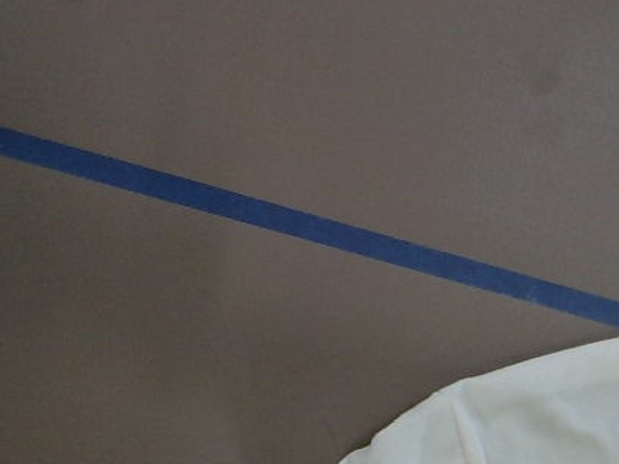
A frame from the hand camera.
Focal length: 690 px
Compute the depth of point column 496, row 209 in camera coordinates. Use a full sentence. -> Point column 496, row 209 lies at roughly 10.7 inches from the camera.
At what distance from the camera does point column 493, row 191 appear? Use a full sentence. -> Relative to the camera, point column 493, row 191 sits at a depth of 10.8 inches.
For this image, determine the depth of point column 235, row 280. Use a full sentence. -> From the lens, point column 235, row 280 is about 9.9 inches away.
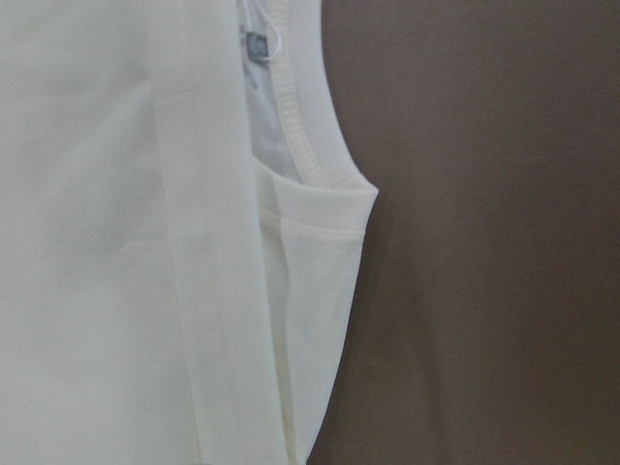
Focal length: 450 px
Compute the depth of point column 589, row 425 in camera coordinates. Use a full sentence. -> Point column 589, row 425 lies at roughly 8.6 inches from the camera.
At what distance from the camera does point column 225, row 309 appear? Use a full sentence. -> Relative to the camera, point column 225, row 309 sits at a depth of 8.7 inches.
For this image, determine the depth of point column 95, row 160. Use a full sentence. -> From the lens, point column 95, row 160 is about 8.9 inches away.
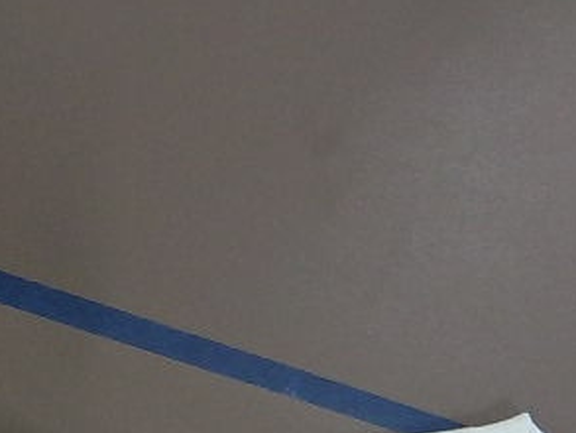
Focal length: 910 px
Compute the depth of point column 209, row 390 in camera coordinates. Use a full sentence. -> Point column 209, row 390 lies at roughly 11.7 inches from the camera.
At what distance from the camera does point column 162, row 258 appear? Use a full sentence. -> Relative to the camera, point column 162, row 258 sits at a depth of 11.9 inches.
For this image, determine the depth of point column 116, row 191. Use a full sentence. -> From the lens, point column 116, row 191 is about 12.0 inches away.
